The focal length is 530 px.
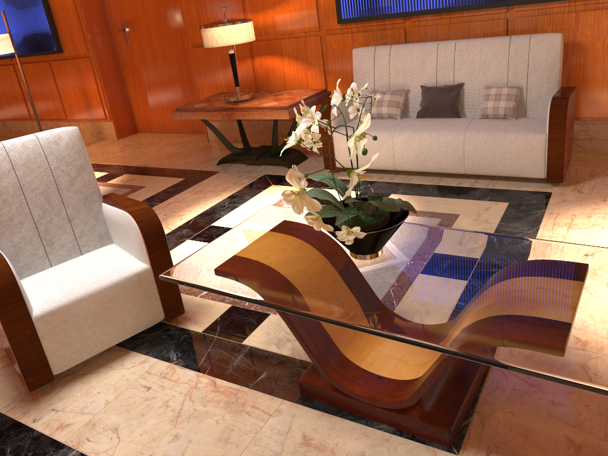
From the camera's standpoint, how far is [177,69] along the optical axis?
6.23 meters

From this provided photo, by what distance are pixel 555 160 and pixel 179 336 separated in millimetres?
2588

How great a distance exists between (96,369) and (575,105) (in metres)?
3.46

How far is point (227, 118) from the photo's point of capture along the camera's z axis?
451 cm

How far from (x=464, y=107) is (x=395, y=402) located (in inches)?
111

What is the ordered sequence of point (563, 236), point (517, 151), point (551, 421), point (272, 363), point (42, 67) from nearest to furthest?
point (551, 421) < point (272, 363) < point (563, 236) < point (517, 151) < point (42, 67)

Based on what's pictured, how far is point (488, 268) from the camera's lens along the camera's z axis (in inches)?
68.5

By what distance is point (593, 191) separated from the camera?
3376 mm

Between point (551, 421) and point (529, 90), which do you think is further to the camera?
point (529, 90)

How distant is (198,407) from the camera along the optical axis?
2.02m

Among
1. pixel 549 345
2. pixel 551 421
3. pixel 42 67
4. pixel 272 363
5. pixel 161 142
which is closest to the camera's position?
pixel 549 345

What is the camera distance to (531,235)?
116 inches

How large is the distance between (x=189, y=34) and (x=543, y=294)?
4798 millimetres

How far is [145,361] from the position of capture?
233 cm

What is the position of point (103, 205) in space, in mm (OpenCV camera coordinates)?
(-1004, -6, 2635)

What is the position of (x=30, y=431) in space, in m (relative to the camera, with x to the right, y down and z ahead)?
(-1.05, 0.86, 2.01)

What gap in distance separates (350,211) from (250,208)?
2.05 metres

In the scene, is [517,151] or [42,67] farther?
[42,67]

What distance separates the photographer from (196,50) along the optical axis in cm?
550

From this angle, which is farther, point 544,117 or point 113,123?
point 113,123

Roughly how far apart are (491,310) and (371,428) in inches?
24.6

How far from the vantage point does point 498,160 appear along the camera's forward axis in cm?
361

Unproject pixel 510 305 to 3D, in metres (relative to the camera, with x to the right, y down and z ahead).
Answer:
(0.60, 0.29, 1.53)
